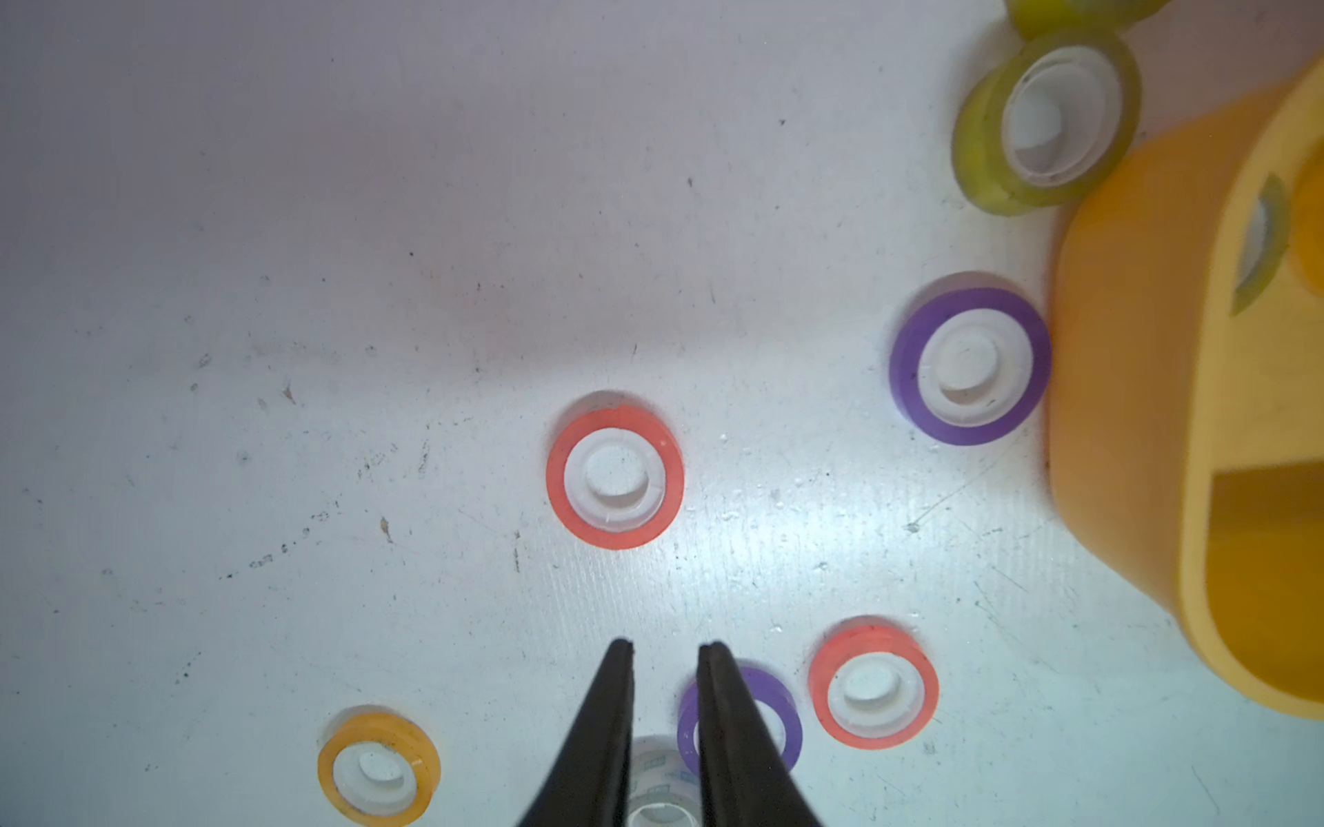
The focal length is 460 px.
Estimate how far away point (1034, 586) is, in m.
0.19
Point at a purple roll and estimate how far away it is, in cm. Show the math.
Pixel: (986, 411)
Edges: (889, 366), (1050, 366)
Apparent size = 1050 - 889 = 161 px
True size: about 5.6 cm
Distance from the camera = focal length * true size / apparent size = 460 * 5.6 / 161 = 16.0 cm
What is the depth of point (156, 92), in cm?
16.5
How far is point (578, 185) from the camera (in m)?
0.17
